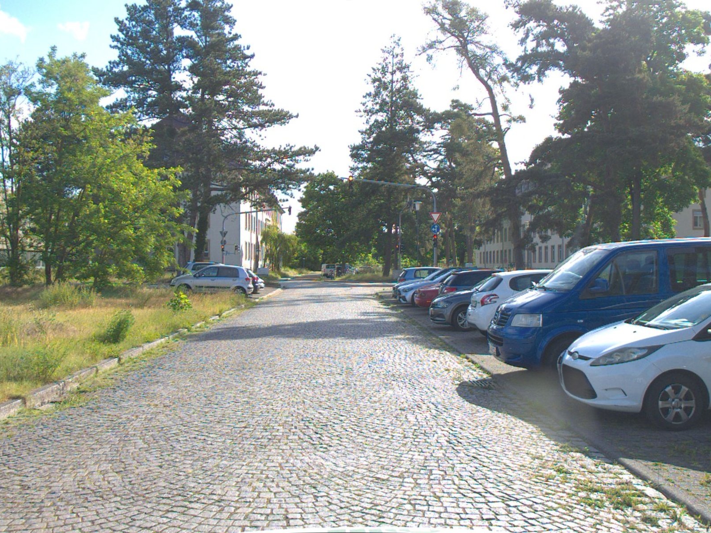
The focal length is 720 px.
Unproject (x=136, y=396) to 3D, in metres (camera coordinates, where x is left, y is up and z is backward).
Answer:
(2.70, -1.52, -8.81)

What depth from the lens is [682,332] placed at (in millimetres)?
7454

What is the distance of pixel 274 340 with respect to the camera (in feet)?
48.3

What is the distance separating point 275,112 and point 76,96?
28.0 metres

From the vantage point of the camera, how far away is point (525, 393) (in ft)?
31.0

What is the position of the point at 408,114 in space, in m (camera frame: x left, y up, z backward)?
(-5.59, 15.33, -75.70)

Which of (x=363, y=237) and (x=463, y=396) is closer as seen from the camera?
(x=463, y=396)

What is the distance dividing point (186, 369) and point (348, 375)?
253 centimetres

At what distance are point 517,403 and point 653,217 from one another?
135 ft

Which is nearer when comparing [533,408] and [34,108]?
[533,408]

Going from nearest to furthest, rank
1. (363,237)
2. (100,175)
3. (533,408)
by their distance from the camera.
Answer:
(533,408) < (100,175) < (363,237)

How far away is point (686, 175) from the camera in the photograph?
4334cm

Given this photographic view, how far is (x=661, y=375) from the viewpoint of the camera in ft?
24.1

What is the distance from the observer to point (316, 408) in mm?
7785

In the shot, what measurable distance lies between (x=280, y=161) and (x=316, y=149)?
2924 mm

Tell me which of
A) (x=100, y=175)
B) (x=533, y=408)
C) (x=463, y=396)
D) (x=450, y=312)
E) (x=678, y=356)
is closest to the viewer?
(x=678, y=356)

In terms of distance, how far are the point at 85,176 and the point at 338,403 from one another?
23.8 metres

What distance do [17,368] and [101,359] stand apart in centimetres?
195

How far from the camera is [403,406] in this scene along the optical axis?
26.6ft

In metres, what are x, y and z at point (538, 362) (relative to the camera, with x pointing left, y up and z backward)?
(-2.49, -1.25, -9.79)

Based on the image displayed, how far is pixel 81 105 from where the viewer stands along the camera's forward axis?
3227 cm

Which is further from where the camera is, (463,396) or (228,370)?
(228,370)

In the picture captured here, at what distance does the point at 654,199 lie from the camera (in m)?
43.2
